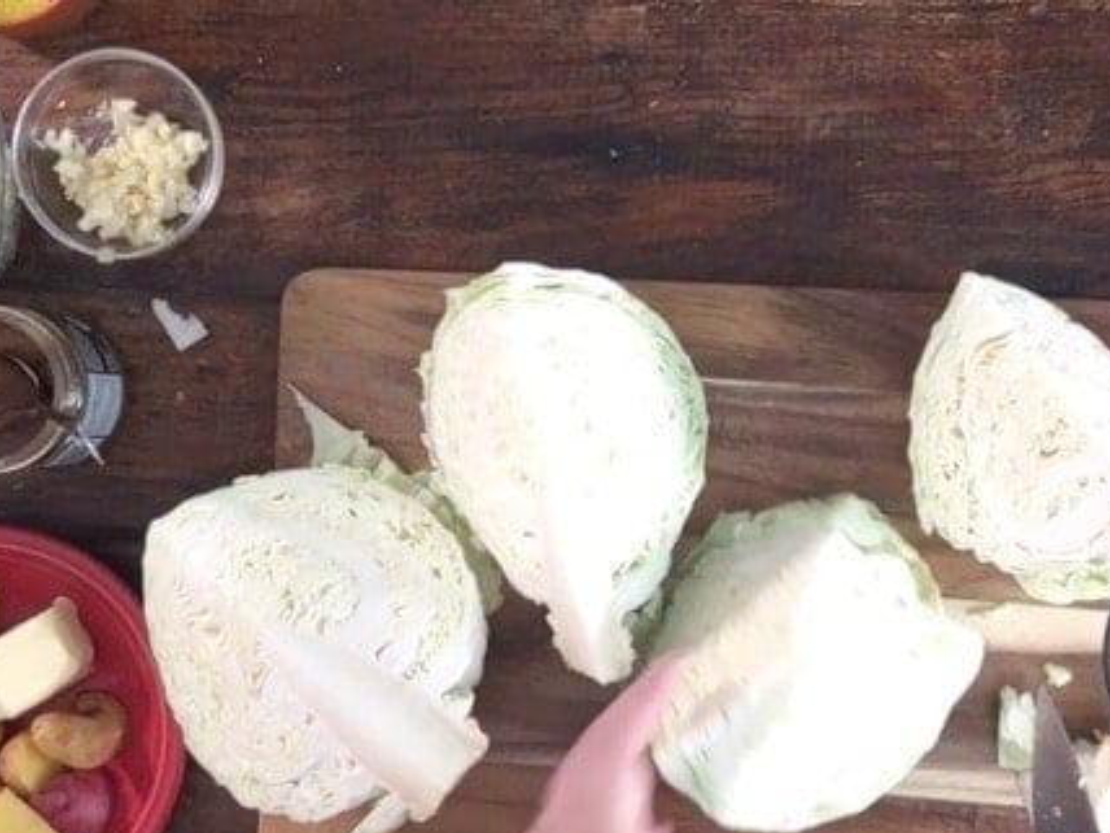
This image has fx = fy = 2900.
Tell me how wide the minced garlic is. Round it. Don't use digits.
Six centimetres.
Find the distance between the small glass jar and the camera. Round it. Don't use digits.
One hundred twenty-one centimetres.
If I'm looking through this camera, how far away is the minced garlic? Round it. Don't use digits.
One hundred twenty centimetres.
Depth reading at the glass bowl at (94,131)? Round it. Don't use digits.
One hundred twenty-one centimetres.
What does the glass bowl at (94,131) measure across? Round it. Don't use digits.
Nine centimetres.
